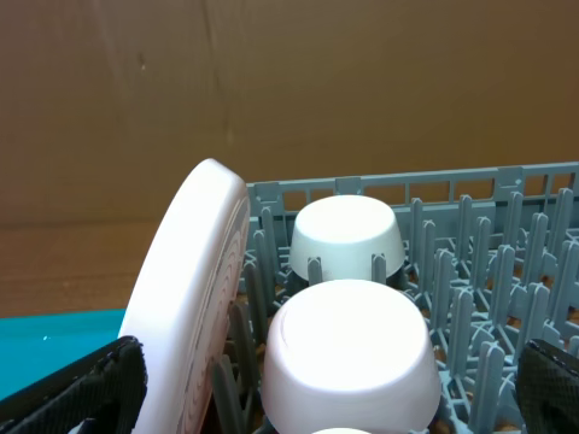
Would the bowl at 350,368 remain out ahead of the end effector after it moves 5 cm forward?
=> yes
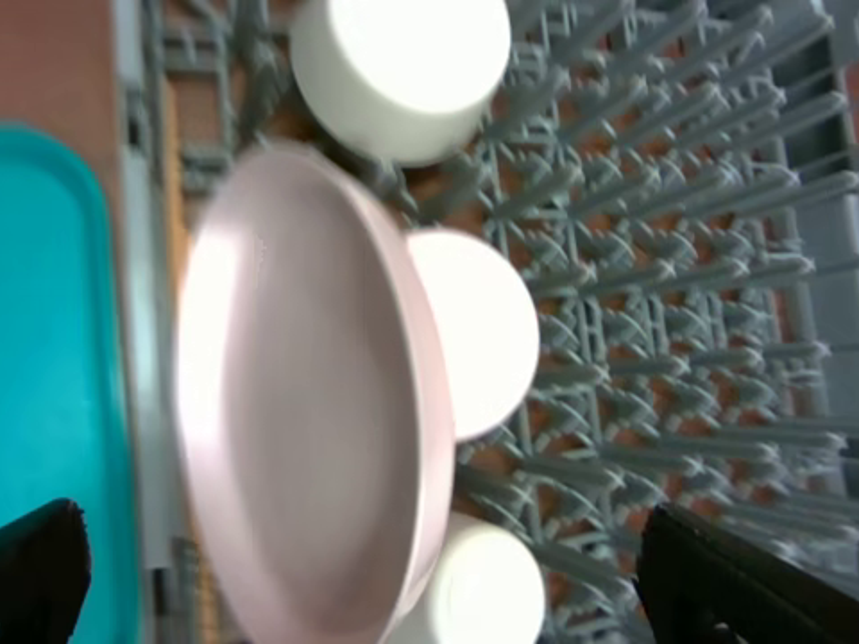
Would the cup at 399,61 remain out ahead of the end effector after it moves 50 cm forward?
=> no
